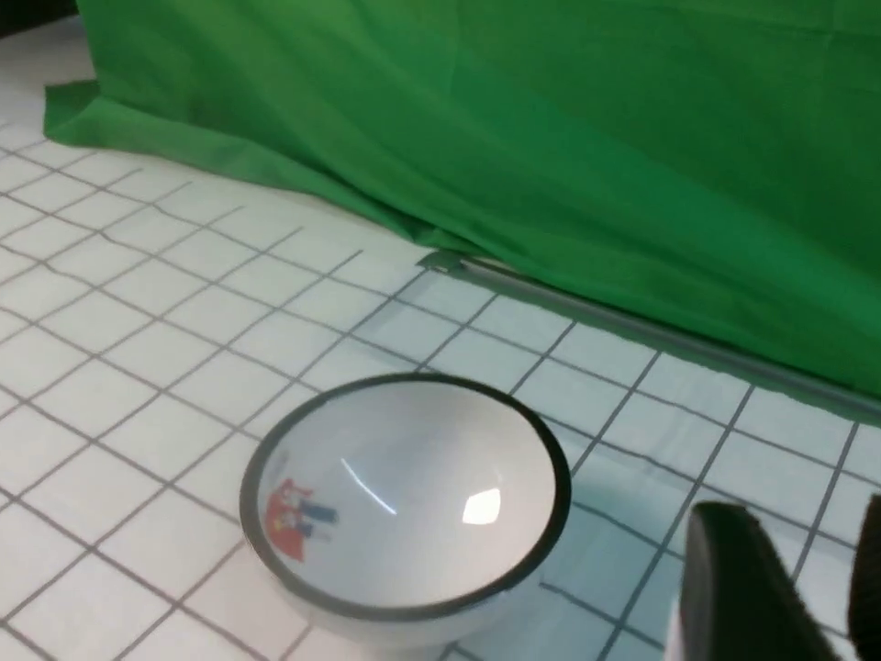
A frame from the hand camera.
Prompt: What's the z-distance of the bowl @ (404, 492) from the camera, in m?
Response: 0.322 m or so.

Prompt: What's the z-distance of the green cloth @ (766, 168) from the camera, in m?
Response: 0.377 m or so.

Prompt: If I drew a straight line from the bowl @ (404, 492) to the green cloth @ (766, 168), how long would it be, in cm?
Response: I get 21.6 cm.

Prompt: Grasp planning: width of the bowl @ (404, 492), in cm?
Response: 10.9 cm, roughly.

